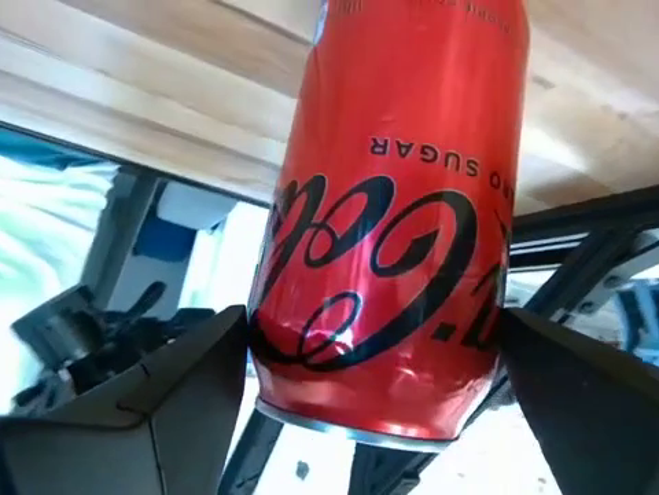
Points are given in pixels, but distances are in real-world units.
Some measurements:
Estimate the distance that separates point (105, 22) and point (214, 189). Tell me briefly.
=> Straight line: 20.1 centimeters.
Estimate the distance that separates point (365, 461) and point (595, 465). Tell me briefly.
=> Straight line: 34.6 centimeters.
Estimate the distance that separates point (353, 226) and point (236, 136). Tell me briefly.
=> Straight line: 19.8 centimeters.
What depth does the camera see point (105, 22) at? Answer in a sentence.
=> It's roughly 18.8 centimeters from the lens.
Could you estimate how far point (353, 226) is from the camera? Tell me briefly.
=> Somewhere near 9.5 centimeters.
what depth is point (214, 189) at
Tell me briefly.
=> 38.4 centimeters.
